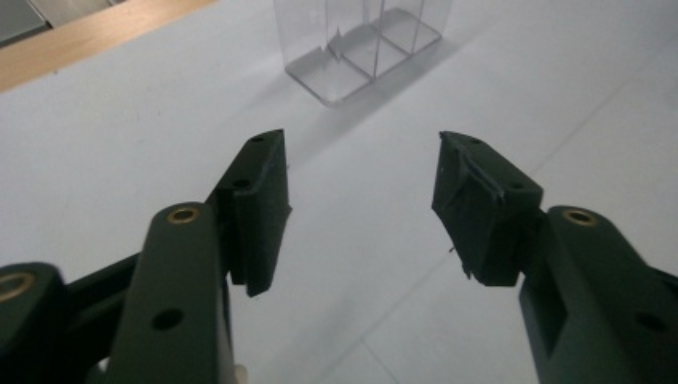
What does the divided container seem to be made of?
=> It seems to be made of clear plastic.
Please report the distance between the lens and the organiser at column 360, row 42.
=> About 22.0 centimetres.
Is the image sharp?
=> No, it looks somewhat soft and grainy.
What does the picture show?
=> An open dark gripper is held over a white surface, with a clear divided container standing beyond it and a wooden edge at the upper left.
